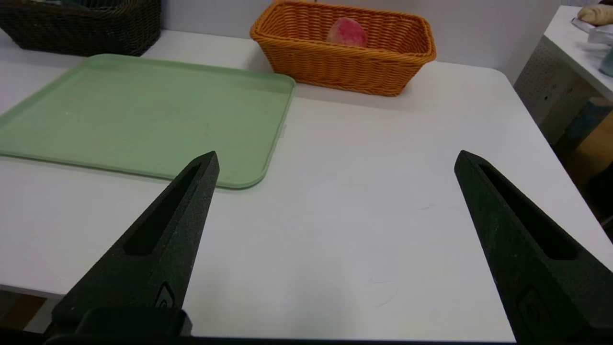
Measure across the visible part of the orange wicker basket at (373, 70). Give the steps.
Actual size: about 27.3 cm
Edges: (251, 37), (433, 59)
Apparent size = sqrt((433 - 251)^2 + (59 - 37)^2) = 183 px
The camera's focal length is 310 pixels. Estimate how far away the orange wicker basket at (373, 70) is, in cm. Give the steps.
Distance = focal length * actual size / apparent size = 310 * 27.3 / 183 = 46.2 cm
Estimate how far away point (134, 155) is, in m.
0.39
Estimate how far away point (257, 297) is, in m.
0.28
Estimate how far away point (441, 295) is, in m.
0.29
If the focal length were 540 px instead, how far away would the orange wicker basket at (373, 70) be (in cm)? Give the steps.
Distance = focal length * actual size / apparent size = 540 * 27.3 / 183 = 80.6 cm
